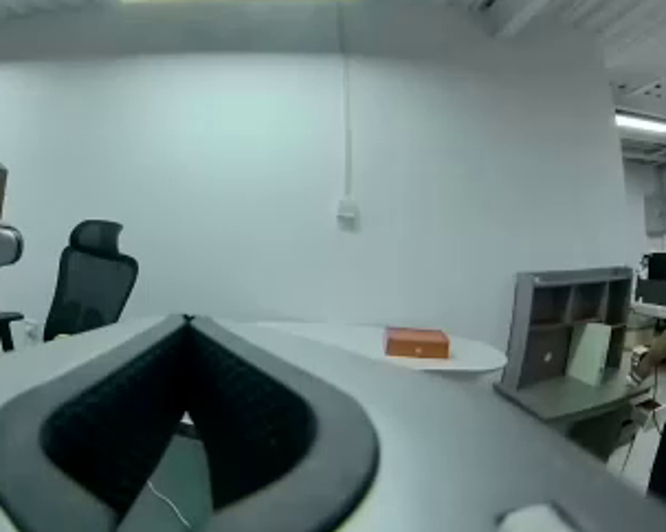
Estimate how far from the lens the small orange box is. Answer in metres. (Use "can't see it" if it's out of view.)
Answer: around 1.45 m
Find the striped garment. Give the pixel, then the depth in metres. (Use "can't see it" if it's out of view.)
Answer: can't see it
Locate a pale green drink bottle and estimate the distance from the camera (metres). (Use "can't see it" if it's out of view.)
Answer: can't see it
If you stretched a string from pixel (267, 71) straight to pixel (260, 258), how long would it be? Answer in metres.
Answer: around 1.02 m
